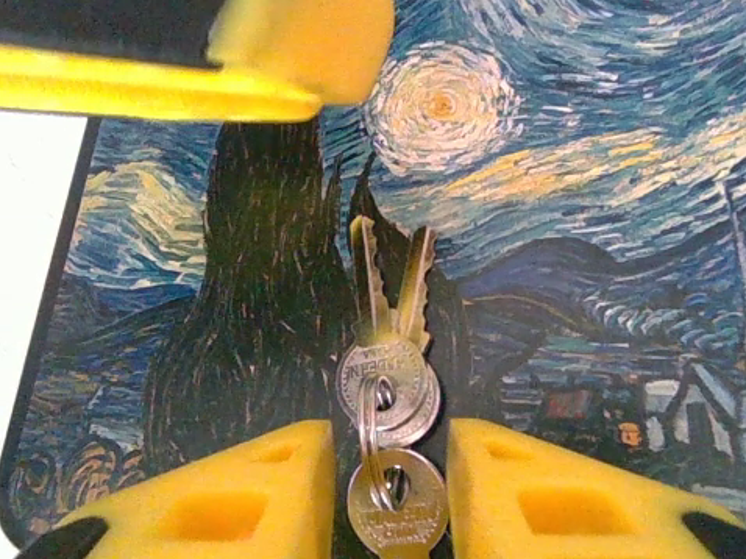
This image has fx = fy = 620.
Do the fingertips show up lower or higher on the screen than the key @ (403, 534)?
In the image, the fingertips appear higher than the key @ (403, 534).

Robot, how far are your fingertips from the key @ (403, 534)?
My estimate: 1.7 centimetres.

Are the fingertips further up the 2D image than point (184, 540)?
Yes.

